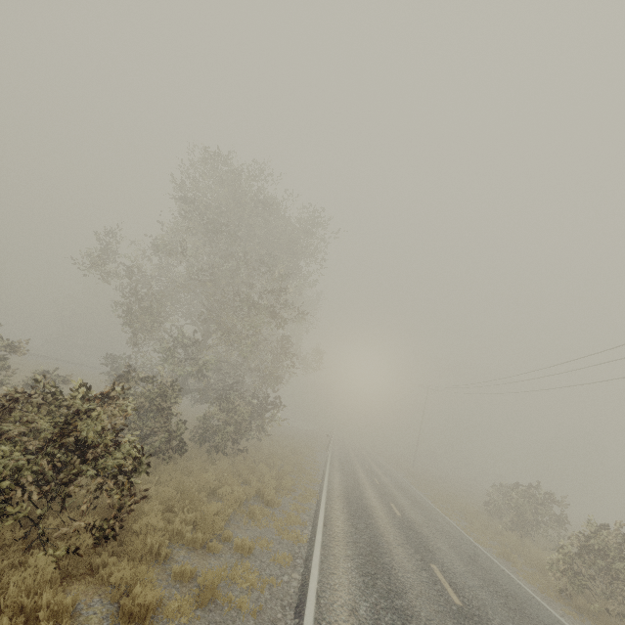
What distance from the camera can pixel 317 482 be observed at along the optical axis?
58.0ft

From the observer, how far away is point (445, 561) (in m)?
10.4

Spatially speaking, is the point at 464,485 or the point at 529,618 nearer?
the point at 529,618

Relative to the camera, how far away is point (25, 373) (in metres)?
23.8

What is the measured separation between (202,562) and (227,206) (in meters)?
17.5

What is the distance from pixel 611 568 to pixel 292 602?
11440 mm

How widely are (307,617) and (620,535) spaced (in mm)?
13066

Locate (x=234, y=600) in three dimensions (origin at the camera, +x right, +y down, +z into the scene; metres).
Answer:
(-1.46, 5.37, 5.84)

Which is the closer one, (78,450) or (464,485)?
(78,450)

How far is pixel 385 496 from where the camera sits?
18.2m

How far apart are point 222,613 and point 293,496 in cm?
848

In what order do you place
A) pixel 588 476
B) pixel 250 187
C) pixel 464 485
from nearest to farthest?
pixel 250 187
pixel 464 485
pixel 588 476

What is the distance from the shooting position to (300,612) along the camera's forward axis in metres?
5.89

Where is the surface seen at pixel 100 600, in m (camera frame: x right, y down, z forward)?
(-3.35, 4.53, 4.93)

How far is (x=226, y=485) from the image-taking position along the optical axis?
36.7ft

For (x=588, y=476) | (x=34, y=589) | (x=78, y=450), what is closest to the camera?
(x=34, y=589)

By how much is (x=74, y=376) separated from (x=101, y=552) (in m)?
29.2

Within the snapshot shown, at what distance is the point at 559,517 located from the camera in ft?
60.2

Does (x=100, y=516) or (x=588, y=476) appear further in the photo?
(x=588, y=476)

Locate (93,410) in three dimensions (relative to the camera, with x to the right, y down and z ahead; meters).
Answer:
(-4.44, 1.98, 6.33)

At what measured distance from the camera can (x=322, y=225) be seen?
22744mm
